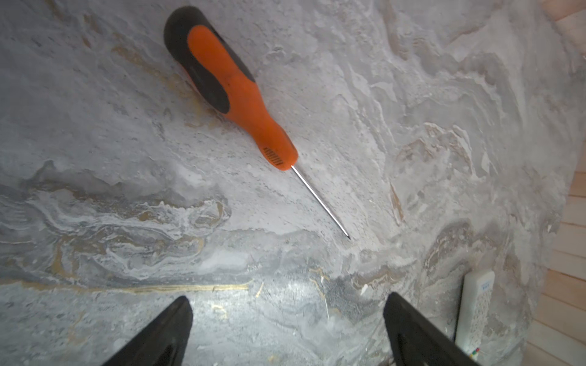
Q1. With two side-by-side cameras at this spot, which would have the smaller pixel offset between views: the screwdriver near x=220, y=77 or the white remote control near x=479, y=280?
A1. the white remote control

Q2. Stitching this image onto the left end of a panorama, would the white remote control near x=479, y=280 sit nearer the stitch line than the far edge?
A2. yes

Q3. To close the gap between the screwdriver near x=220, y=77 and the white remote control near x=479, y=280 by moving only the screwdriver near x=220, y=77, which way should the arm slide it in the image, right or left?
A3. right

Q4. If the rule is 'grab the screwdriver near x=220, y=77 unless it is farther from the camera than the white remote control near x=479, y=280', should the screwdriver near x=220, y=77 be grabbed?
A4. yes

